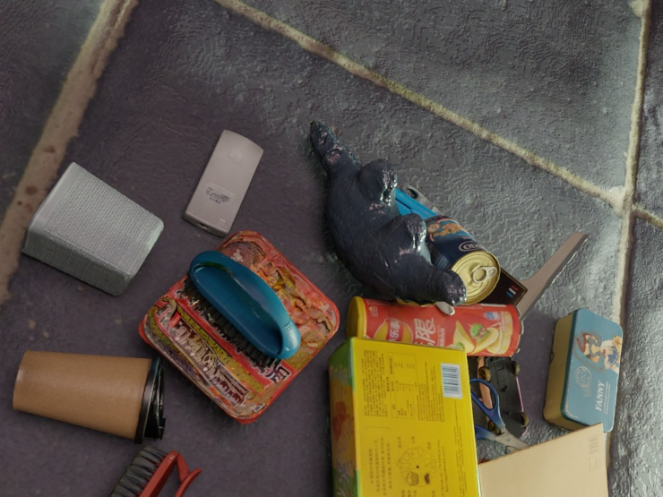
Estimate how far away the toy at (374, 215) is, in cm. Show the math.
Opposite edges: (311, 122), (423, 304)
Physical span across the view ~ 26.3 cm
Span in pixels = sqrt((423 - 311)**2 + (304 - 122)**2) = 214 px
Focal length ~ 820 px
Distance from the camera = focal length * physical span / span in pixels = 820 * 26.3 / 214 = 100.8 cm
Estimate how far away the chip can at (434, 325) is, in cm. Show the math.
Opposite edges: (346, 323), (523, 332)
Physical span across the view ~ 22.2 cm
Span in pixels = sqrt((523 - 346)**2 + (332 - 323)**2) = 177 px
Distance from the camera = focal length * physical span / span in pixels = 820 * 22.2 / 177 = 102.8 cm
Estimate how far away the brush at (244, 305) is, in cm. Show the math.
Opposite edges: (198, 254), (296, 353)
Physical span across the view ~ 14.6 cm
Span in pixels = sqrt((296 - 198)**2 + (353 - 254)**2) = 139 px
Distance from the camera = focal length * physical span / span in pixels = 820 * 14.6 / 139 = 86.1 cm
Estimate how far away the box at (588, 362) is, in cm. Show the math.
Opposite edges: (585, 308), (571, 430)
Physical span across the view ~ 17.3 cm
Span in pixels = sqrt((585 - 571)**2 + (430 - 308)**2) = 123 px
Distance from the camera = focal length * physical span / span in pixels = 820 * 17.3 / 123 = 115.3 cm
